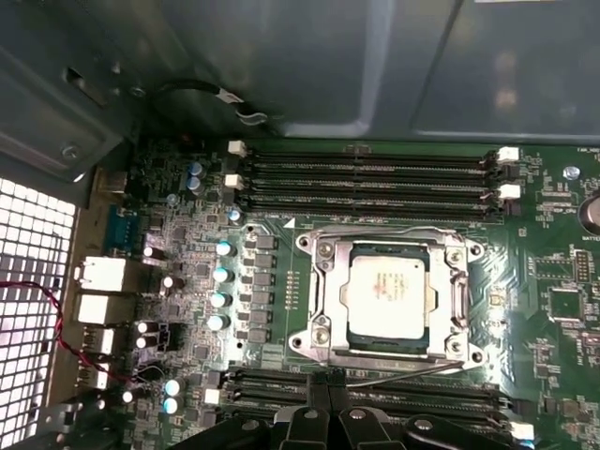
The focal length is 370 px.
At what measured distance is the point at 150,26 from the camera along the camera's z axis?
0.471ft

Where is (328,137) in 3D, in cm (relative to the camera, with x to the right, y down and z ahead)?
(1.8, -5.6, 22.4)

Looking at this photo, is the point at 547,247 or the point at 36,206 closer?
the point at 36,206

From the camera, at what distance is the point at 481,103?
6.97 inches

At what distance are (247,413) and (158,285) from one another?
87mm

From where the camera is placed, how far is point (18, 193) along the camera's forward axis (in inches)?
6.18

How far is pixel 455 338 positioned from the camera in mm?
189

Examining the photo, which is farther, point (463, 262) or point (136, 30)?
point (463, 262)

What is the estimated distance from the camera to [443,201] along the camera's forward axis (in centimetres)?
20.6

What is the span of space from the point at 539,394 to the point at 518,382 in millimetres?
11

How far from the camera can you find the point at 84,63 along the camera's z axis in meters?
0.151

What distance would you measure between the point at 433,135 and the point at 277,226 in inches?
4.04

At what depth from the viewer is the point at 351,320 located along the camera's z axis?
0.640 feet

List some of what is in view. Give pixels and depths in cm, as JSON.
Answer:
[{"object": "small square silver-topped cpu", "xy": [386, 292], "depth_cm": 19.5}, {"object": "thin silver frame-shaped cpu cover", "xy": [452, 290], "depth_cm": 19.3}, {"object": "closed silver frame cpu cover", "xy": [329, 298], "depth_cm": 20.0}]

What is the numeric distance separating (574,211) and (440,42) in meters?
0.130

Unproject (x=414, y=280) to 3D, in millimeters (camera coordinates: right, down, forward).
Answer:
(61, 26, 195)

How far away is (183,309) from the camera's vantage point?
0.700ft

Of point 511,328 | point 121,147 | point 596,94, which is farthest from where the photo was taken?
point 121,147
